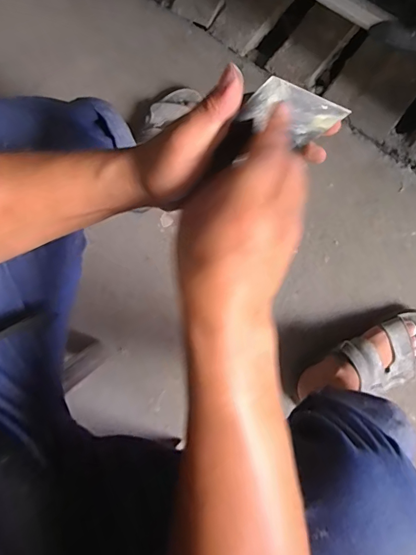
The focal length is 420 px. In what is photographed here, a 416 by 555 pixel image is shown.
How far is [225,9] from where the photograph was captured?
2.796 feet

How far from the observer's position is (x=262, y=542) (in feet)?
0.896

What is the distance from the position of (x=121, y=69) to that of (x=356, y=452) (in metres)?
0.824

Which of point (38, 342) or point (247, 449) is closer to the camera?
point (247, 449)

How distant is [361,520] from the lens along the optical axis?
12.92 inches

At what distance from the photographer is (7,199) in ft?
1.033

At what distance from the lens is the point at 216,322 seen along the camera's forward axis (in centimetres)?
26.3

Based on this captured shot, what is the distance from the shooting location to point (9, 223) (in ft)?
1.063

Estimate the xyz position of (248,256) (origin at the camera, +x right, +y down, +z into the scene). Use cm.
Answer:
(2.5, -1.5, 24.8)

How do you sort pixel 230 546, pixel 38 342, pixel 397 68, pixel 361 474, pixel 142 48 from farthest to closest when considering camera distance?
pixel 142 48 → pixel 397 68 → pixel 38 342 → pixel 361 474 → pixel 230 546

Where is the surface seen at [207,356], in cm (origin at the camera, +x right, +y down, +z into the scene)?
(0.3, 4.0, 26.8)

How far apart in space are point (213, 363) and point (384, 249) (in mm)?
610

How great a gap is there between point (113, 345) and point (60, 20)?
2.287ft

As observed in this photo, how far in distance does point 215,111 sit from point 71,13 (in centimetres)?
86.3

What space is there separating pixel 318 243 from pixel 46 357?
492mm

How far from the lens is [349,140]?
2.519 ft

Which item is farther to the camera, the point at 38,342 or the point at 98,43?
the point at 98,43

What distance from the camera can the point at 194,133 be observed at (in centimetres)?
25.1

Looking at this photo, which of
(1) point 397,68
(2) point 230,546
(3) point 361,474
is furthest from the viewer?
(1) point 397,68

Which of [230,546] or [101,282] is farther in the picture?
[101,282]

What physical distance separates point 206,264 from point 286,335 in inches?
22.82

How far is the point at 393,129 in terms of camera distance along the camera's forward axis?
798 millimetres

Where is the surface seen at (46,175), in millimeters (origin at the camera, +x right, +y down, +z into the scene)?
(-110, -76, 306)
